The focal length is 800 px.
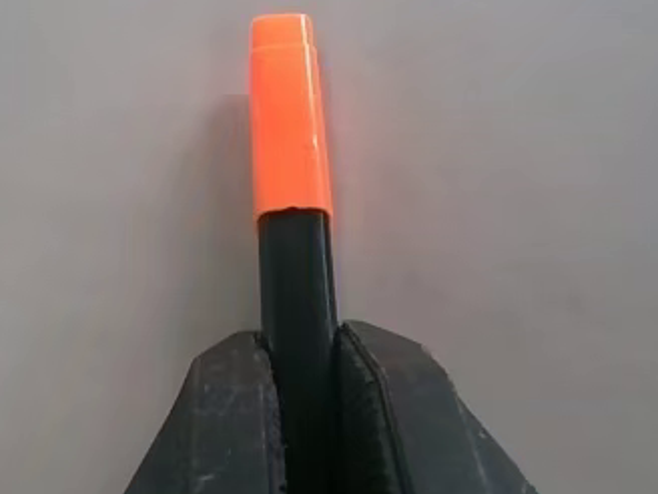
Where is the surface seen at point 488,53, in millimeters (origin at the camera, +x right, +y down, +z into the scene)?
(22, -27, 117)

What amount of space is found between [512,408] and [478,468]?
0.90 inches

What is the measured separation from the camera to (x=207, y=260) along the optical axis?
0.10 metres

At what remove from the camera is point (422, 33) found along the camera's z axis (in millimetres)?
117

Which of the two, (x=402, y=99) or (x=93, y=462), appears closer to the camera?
(x=93, y=462)

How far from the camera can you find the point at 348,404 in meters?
0.09

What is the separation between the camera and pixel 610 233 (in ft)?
0.35

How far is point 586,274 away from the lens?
0.10 meters

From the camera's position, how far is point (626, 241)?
0.11 meters

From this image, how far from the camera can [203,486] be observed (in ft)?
0.20

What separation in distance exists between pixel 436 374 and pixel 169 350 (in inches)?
1.20

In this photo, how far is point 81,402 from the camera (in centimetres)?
8.8

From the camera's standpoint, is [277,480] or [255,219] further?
[255,219]

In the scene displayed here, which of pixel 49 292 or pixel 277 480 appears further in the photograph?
pixel 49 292

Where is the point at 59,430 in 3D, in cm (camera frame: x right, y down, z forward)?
(-3.1, 2.1, 8.7)

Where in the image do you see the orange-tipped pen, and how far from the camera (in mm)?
(281, 87), 109 mm

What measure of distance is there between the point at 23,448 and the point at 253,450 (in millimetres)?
36

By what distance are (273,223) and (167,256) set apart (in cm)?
1.4
